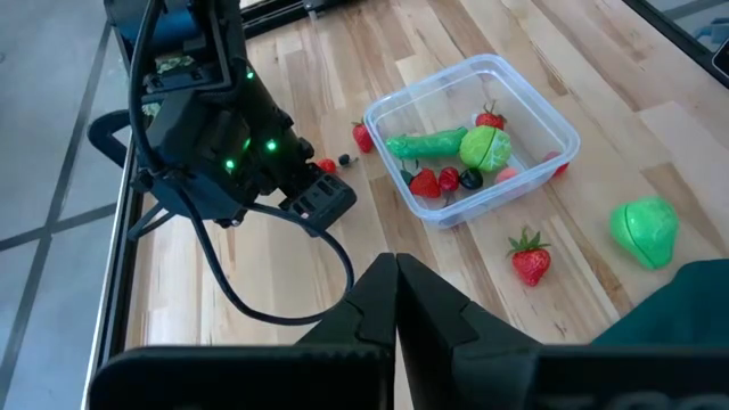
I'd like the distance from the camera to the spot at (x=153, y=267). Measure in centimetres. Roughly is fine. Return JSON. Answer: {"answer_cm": 46}
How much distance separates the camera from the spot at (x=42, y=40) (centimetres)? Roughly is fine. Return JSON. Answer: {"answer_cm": 310}
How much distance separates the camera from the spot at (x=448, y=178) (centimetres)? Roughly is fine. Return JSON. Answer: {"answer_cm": 41}
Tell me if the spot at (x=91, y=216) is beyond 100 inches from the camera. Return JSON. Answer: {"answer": false}
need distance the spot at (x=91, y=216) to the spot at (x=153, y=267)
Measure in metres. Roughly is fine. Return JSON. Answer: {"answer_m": 1.80}
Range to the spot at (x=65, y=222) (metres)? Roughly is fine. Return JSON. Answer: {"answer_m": 1.89}
